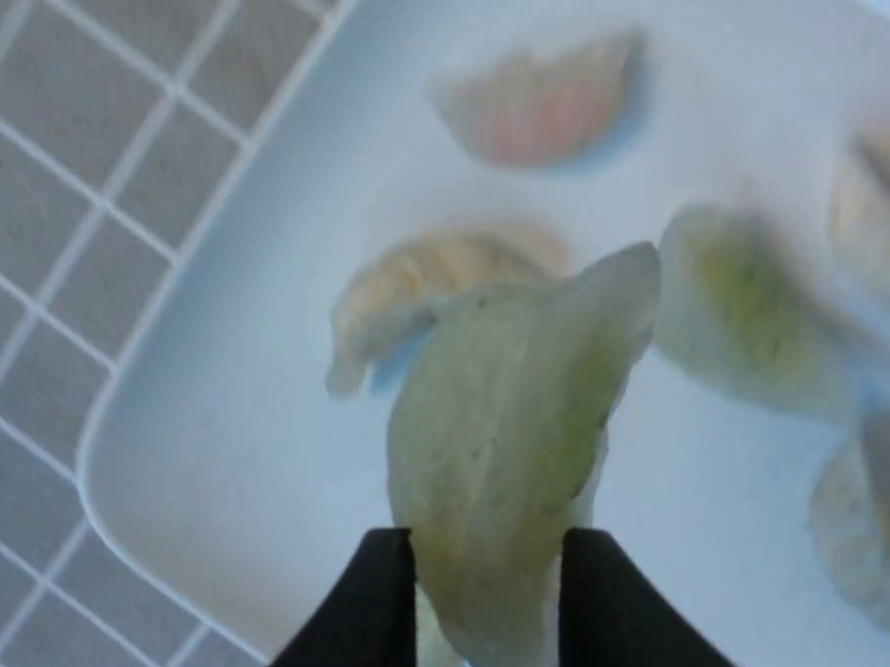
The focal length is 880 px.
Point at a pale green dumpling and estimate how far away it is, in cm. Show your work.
Pixel: (739, 333)
Edge pixels: (670, 223), (787, 411)
Apparent size = √((787 - 670)² + (411 - 223)²) = 221 px
True size ≈ 5.2 cm
Depth = focal length × true size / apparent size = 880 × 5.2 / 221 = 20.7 cm
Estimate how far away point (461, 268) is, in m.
0.205
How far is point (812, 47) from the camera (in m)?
0.189
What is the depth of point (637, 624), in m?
0.082
